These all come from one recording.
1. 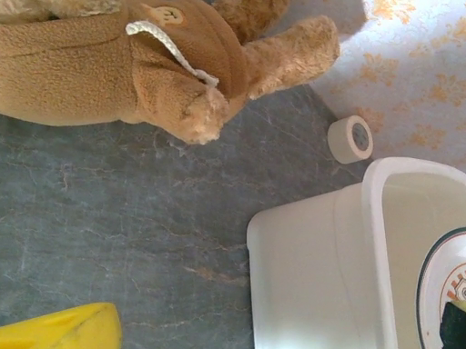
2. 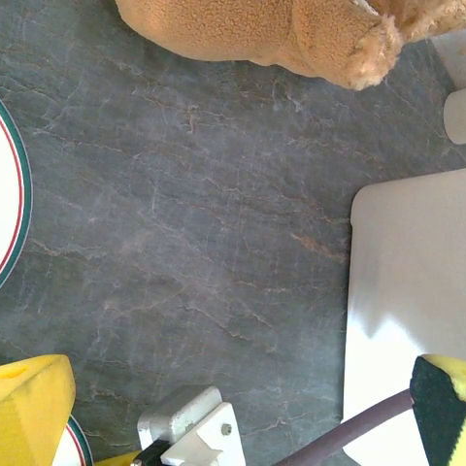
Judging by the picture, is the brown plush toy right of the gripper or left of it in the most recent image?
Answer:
Right.
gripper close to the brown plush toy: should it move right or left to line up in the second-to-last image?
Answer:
Left.
